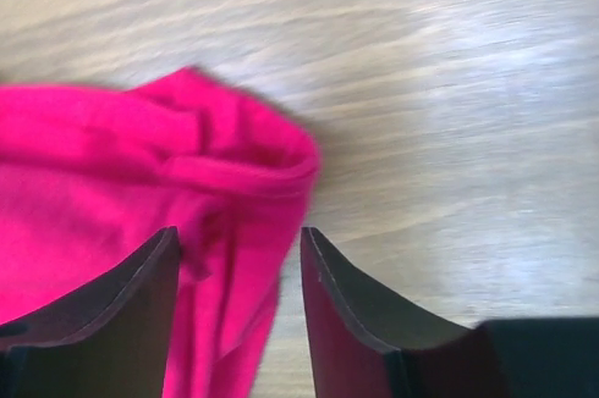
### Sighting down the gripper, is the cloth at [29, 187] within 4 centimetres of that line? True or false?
false

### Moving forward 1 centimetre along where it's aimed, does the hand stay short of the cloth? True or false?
true

